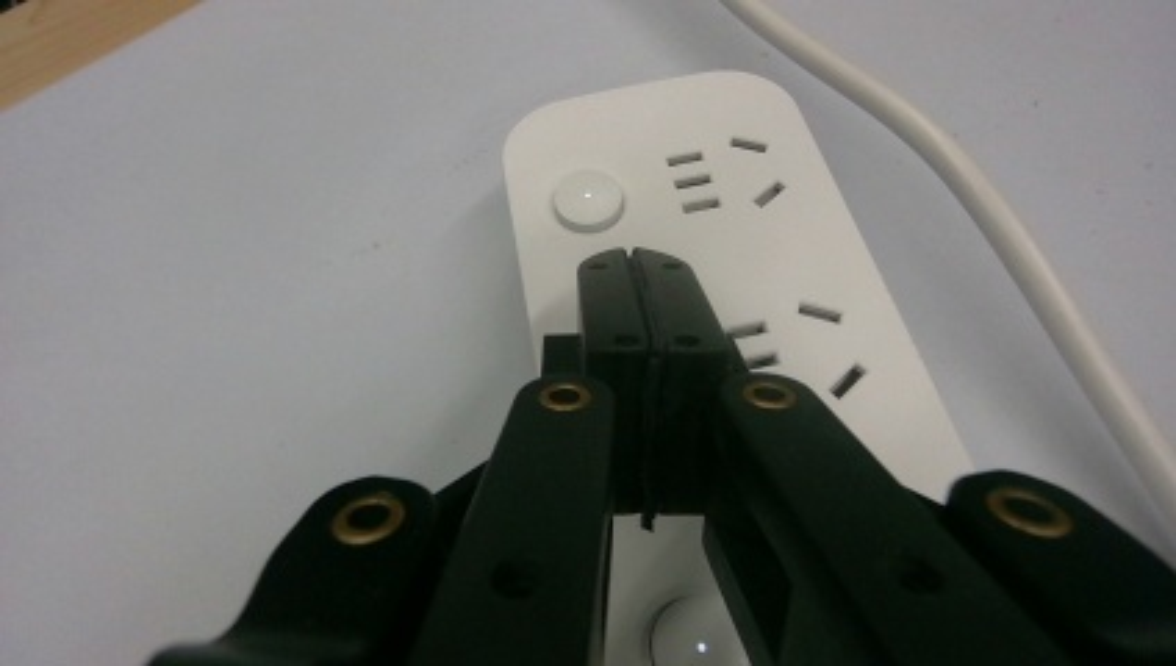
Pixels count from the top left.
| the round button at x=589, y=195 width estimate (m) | 0.015 |
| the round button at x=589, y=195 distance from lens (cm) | 13.0 |
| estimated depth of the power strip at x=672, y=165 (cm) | 13.7 |
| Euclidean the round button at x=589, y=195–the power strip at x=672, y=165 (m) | 0.022 |
